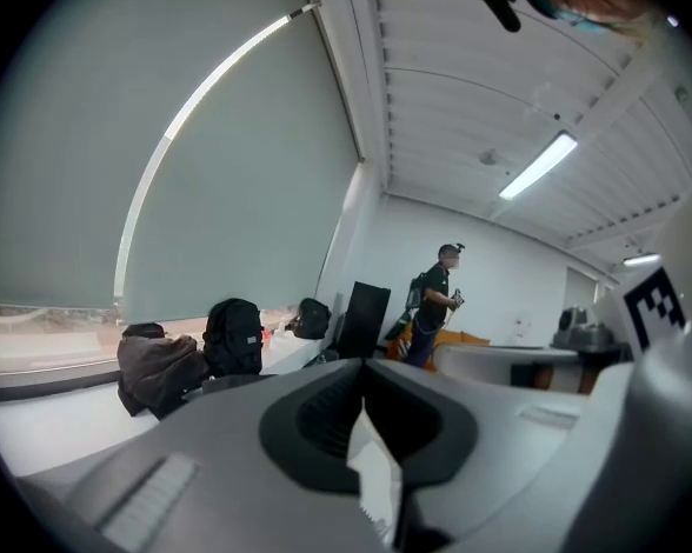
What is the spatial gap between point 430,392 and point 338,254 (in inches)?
81.92

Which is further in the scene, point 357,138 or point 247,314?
point 357,138

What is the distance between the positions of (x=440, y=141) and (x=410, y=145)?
0.42 metres

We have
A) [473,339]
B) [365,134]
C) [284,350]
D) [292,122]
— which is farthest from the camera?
[473,339]

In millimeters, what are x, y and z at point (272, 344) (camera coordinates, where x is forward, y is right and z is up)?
(1333, -589, -539)

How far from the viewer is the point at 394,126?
1721 mm

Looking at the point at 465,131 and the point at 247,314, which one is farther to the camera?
the point at 465,131

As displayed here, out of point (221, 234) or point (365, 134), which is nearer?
point (221, 234)

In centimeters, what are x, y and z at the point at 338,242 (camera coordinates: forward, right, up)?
(212.4, -9.4, 40.5)

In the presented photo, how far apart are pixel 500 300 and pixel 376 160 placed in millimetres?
3196

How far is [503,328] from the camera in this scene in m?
2.51

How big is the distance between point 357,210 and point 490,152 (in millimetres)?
1612

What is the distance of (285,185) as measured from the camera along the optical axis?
105.4 centimetres

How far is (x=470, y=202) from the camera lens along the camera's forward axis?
2670mm

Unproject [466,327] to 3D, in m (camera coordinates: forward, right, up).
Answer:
(2.672, 2.095, -0.916)

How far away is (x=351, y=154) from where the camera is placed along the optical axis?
72.07 inches

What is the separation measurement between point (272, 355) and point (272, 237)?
0.82 m

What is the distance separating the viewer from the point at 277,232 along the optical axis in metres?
1.14

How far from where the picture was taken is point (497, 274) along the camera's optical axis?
8.611 feet

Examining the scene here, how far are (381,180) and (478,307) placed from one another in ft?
9.16

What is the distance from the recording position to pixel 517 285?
8.260ft

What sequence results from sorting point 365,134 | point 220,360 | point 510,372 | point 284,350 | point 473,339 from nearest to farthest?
point 510,372 < point 220,360 < point 284,350 < point 365,134 < point 473,339

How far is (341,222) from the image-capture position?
7.009 feet
